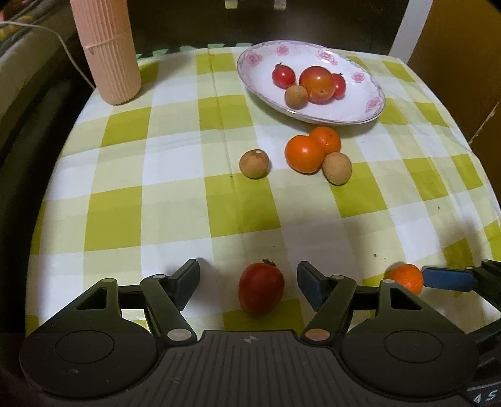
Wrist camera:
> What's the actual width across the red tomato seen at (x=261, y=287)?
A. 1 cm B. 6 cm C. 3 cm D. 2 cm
C.
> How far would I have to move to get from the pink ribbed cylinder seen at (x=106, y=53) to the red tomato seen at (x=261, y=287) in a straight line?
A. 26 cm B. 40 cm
A.
